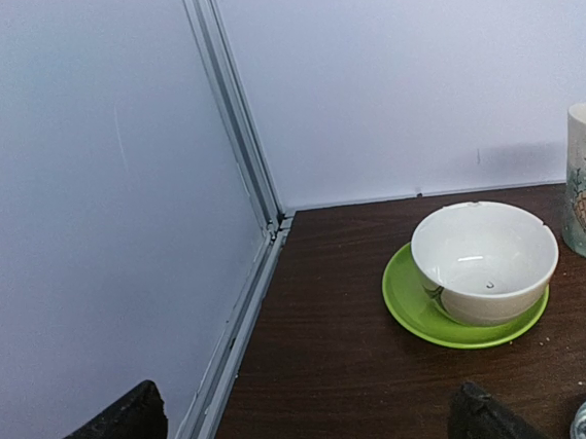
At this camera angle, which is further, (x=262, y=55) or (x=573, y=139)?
(x=262, y=55)

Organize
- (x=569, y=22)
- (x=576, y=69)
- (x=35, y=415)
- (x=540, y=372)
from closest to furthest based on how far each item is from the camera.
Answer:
(x=35, y=415)
(x=540, y=372)
(x=569, y=22)
(x=576, y=69)

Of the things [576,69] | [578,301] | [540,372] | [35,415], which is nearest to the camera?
[35,415]

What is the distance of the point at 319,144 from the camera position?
46.9cm

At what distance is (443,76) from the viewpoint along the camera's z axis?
1.262 ft

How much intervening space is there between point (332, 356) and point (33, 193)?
0.830 feet

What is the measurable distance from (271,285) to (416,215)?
19.9 cm

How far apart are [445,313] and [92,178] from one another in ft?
0.919

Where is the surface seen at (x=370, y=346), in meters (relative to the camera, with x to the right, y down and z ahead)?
(0.063, 0.105, 0.267)

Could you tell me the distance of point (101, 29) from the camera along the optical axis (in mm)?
232

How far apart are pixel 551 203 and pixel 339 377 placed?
345 mm

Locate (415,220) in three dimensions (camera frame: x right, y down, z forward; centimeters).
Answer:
(14.9, 0.1, 40.4)

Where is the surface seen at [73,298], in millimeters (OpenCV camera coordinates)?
(-147, 52, 196)

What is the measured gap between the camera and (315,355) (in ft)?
0.904

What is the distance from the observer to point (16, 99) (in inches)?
6.36

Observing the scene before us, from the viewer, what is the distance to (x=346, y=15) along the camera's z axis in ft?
1.222

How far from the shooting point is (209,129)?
405 mm

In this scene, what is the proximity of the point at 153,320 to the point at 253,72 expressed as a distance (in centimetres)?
33.3

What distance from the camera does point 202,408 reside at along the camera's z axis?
263mm

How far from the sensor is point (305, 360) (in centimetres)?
27.4

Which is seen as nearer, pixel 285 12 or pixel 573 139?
pixel 573 139

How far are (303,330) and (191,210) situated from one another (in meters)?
0.167

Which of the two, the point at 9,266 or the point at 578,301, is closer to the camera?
the point at 9,266
